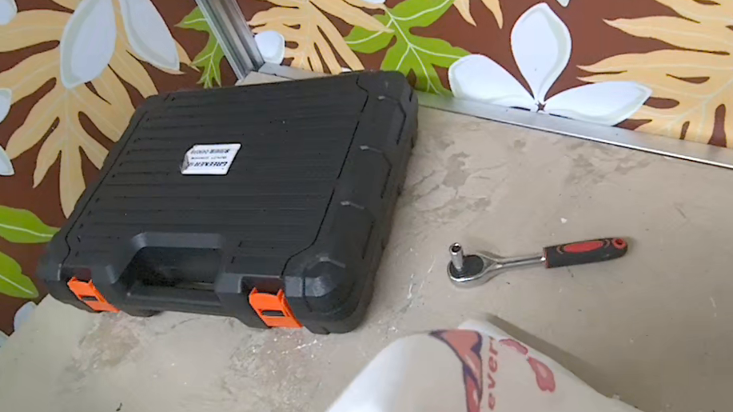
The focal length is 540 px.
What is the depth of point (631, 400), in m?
0.393
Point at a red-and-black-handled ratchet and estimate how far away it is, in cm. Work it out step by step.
Location: (470, 269)
Edges: (448, 264), (616, 258)
Size in pixels = √((616 − 448)² + (264 − 258)²) = 168 px
Real size ≈ 14.0 cm
Distance = focal length × real size / size in pixels = 540 × 14.0 / 168 = 45.0 cm
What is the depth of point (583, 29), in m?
0.508
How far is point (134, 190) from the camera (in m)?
0.586
